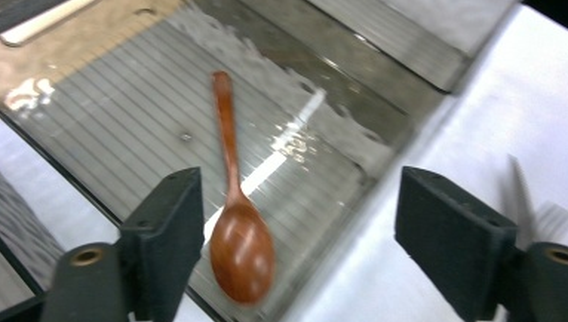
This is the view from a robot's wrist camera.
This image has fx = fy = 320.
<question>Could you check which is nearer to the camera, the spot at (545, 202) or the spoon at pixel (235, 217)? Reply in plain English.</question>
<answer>Going with the spoon at pixel (235, 217).</answer>
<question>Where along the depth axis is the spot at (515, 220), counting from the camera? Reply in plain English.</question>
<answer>Roughly 262 mm.</answer>
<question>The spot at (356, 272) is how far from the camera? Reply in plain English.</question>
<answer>About 226 mm from the camera.</answer>
